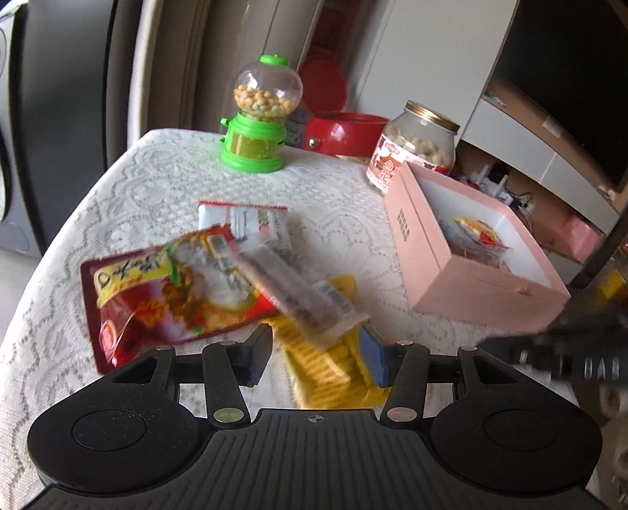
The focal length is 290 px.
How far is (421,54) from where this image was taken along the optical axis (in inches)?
30.06

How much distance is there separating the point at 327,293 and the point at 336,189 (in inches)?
8.57

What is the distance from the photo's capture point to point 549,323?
25.8 centimetres

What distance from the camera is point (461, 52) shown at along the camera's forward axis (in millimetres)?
739

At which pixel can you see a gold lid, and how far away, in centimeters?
(432,115), 34.3 centimeters

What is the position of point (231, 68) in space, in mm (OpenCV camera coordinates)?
(-222, -508, 642)

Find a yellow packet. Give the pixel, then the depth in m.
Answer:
(325, 361), 0.164 m

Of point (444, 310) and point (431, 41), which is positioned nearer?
point (444, 310)

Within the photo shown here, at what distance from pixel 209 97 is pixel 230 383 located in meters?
0.831

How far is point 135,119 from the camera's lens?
1.604ft

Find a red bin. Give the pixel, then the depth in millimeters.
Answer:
(341, 129), 672 millimeters

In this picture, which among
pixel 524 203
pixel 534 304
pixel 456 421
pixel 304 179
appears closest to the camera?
pixel 456 421

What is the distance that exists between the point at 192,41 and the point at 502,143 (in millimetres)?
1187

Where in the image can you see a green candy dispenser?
(259, 117)

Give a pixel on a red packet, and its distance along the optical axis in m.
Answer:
(165, 298), 0.166 m

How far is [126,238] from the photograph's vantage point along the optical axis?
0.212 meters

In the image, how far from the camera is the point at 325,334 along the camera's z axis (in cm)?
16.6

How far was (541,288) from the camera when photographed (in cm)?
22.7

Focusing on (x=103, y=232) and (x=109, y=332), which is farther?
(x=103, y=232)

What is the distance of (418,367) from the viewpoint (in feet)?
0.271

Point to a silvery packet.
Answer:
[290, 283]

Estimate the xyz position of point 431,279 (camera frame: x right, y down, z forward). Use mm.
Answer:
(95, 18, 225)

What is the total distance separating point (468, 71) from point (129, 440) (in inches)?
46.49
